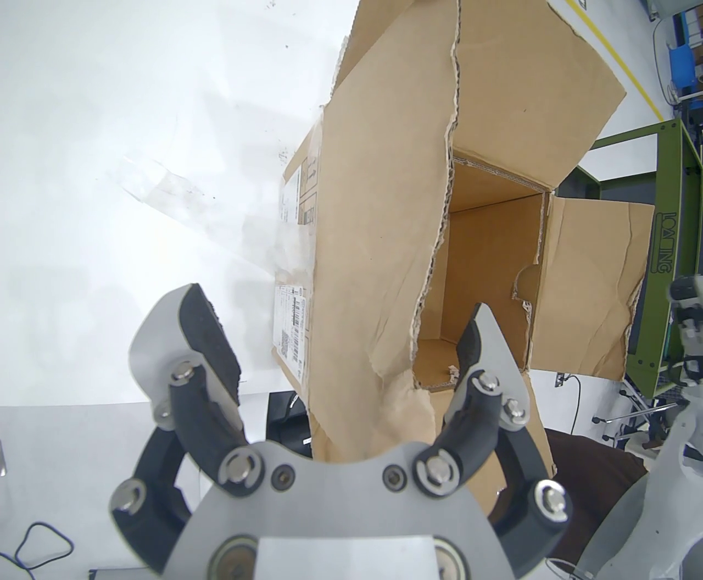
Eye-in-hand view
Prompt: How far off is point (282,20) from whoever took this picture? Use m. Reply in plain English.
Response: In camera coordinates, point (282,20) has a depth of 0.312 m.

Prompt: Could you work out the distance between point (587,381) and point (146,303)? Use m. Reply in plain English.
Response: The estimated distance from point (146,303) to point (587,381) is 3.094 m.

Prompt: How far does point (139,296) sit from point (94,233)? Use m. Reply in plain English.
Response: From point (94,233) to point (139,296) it is 0.078 m.

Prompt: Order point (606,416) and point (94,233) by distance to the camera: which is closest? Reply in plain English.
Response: Between point (606,416) and point (94,233), the one more in the foreground is point (94,233).

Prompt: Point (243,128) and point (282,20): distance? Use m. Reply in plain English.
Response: The straight-line distance between point (243,128) and point (282,20) is 0.155 m.

